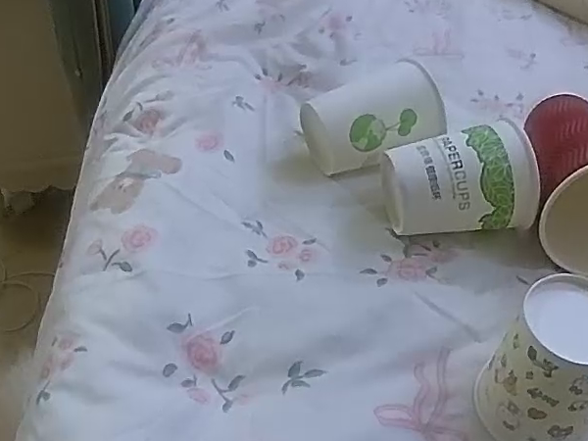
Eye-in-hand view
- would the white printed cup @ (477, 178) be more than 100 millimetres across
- no
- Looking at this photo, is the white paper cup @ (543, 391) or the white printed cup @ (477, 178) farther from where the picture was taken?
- the white printed cup
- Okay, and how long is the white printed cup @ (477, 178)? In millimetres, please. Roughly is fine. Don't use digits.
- ninety-two millimetres
